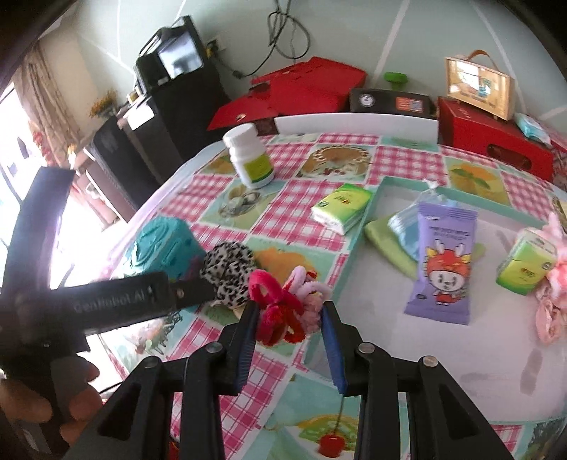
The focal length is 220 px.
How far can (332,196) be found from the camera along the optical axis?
0.25 meters

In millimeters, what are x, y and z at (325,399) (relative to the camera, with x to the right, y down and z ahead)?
(29, 116, 138)

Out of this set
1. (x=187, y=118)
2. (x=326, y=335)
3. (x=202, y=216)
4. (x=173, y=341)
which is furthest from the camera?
(x=187, y=118)

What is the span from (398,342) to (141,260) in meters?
0.24

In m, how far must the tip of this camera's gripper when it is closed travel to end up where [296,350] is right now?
0.07

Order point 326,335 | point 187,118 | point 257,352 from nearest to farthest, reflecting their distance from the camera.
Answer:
point 326,335 → point 257,352 → point 187,118

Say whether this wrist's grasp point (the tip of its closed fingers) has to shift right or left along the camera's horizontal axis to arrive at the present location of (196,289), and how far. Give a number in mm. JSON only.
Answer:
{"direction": "left", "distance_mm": 66}

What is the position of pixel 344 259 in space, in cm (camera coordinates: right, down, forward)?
(5.8, 1.0, 21.6)

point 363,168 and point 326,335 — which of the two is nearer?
point 326,335

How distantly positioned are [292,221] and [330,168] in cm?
12.8

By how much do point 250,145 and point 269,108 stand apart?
31.2cm

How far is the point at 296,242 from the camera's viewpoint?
0.817 feet

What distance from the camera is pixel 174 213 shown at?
1.217 ft

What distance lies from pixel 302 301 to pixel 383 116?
0.44 metres

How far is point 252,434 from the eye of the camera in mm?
127

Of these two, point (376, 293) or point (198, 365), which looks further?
point (376, 293)

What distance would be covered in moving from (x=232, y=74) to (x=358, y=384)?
41.05 inches

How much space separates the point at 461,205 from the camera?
19.5 centimetres

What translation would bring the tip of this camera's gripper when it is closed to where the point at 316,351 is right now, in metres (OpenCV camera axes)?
(0.022, 0.045, 0.031)

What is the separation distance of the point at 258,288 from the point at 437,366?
3.81 inches

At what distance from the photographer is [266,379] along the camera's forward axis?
6.34 inches

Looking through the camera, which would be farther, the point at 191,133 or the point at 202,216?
the point at 191,133

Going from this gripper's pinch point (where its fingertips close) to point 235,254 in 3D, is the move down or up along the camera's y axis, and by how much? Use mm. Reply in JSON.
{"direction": "up", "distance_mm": 32}

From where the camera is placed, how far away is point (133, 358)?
0.648ft

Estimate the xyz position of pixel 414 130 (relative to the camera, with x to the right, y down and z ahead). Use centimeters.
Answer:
(26.6, -25.2, 35.1)

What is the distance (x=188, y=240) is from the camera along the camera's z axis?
200 millimetres

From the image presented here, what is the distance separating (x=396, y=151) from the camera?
314 mm
